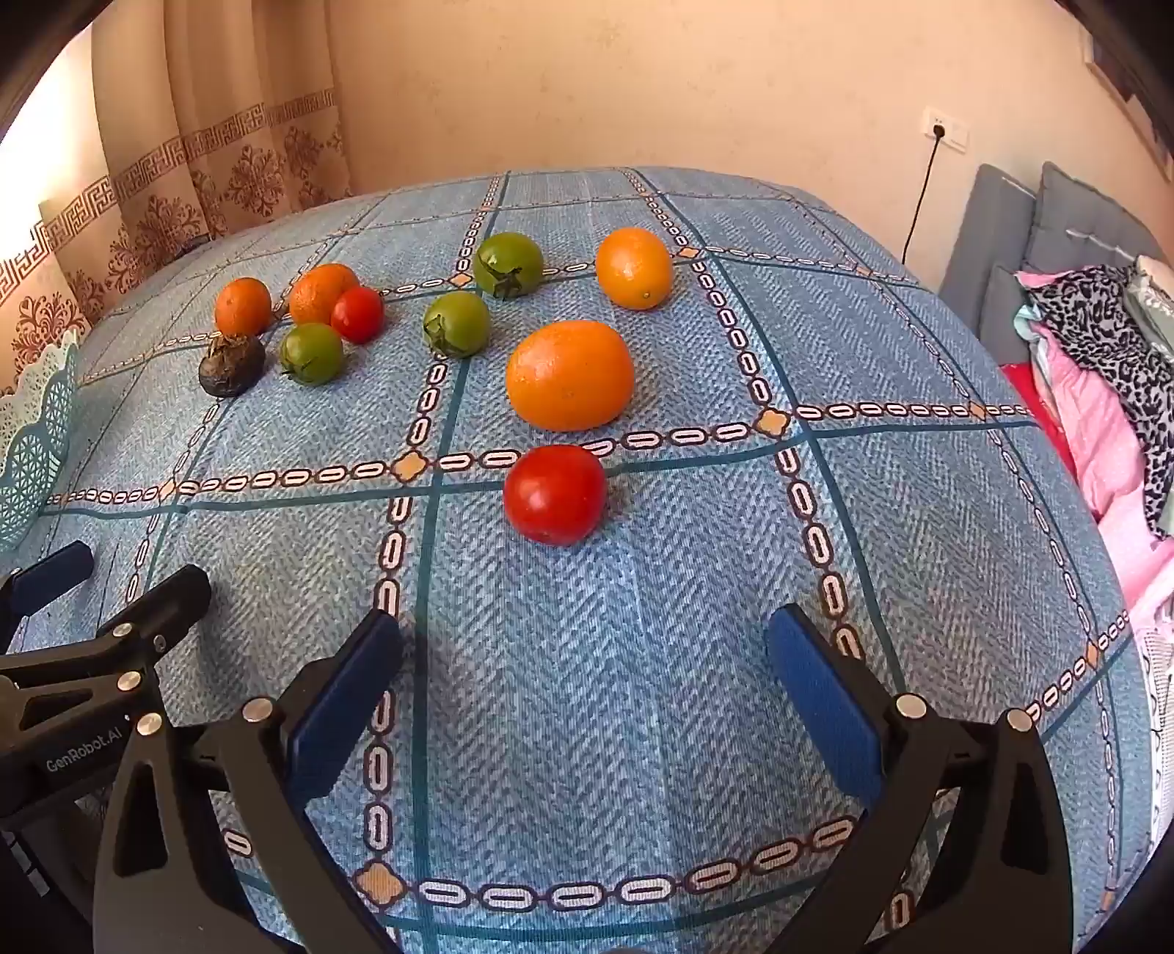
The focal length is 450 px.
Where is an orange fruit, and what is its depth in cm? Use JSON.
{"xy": [569, 379], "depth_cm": 13.1}
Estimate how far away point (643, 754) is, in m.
0.090
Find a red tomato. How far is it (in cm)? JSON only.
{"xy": [556, 492], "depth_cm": 11.3}
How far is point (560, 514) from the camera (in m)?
0.113
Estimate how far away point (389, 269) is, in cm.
23.4
